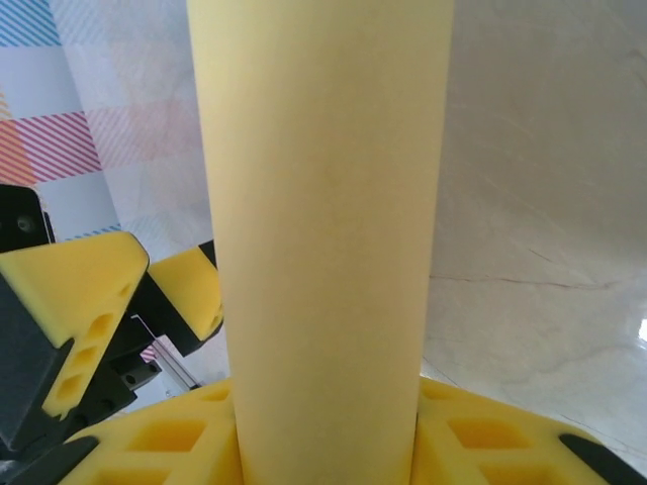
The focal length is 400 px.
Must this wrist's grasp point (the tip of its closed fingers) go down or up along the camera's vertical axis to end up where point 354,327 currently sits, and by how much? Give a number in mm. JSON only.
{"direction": "up", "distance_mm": 24}

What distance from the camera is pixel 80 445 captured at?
0.199ft

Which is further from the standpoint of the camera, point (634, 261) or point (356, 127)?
point (634, 261)

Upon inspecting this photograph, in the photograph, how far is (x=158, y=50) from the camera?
27.9 centimetres

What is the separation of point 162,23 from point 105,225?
1.409 ft

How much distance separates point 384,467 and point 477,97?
10.4 cm

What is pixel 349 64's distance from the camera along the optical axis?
0.140 ft

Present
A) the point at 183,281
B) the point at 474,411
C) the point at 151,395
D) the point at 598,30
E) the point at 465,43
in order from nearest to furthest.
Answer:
the point at 474,411
the point at 598,30
the point at 465,43
the point at 183,281
the point at 151,395

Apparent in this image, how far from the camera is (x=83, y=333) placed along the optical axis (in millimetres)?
124

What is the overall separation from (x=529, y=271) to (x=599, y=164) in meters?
0.04

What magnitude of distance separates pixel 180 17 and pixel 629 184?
249 millimetres

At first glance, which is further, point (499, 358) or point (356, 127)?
point (499, 358)

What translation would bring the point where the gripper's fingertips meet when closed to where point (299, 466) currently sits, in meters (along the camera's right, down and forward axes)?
(-0.004, -0.001, -0.032)

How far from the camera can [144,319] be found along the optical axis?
9.53 inches

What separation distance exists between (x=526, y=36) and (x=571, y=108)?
0.02 metres

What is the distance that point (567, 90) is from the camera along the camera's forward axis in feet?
0.33

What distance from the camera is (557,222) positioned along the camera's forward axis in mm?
113

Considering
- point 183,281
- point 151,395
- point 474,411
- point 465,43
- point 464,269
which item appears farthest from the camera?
point 151,395

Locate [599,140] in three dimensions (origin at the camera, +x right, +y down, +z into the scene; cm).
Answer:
(7.1, -2.6, 9.9)

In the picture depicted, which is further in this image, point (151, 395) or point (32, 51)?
point (151, 395)

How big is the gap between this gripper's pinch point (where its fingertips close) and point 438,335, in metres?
0.09

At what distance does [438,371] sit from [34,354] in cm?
14.8

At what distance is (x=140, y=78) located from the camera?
326 millimetres

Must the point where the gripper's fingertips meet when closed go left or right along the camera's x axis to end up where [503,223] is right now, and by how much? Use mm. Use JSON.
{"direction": "right", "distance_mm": 57}

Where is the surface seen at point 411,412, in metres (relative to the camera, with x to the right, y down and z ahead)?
(0.015, 0.027, 0.064)

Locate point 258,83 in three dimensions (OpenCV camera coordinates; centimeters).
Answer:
(-0.7, -1.8, 4.4)

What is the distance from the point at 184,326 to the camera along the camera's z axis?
0.781 feet
